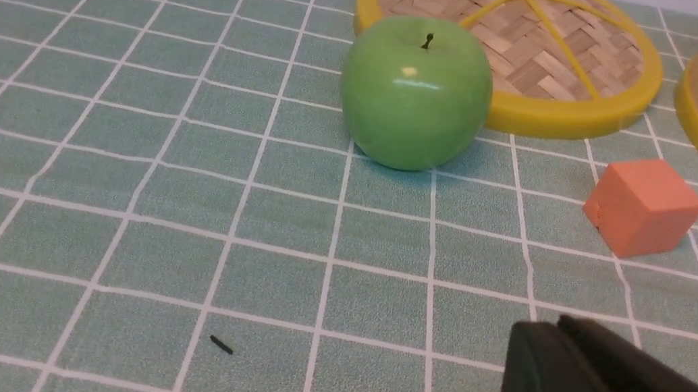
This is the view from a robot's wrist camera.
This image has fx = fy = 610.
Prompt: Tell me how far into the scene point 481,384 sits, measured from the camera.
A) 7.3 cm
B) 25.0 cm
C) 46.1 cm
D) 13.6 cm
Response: B

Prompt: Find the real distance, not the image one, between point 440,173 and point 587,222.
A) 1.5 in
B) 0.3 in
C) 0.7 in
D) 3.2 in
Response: D

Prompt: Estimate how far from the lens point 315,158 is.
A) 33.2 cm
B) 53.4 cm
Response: A

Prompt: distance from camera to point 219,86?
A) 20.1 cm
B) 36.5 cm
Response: B

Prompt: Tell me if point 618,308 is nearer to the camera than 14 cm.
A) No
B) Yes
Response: A

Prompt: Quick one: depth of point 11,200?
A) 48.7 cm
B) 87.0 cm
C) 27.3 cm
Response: C

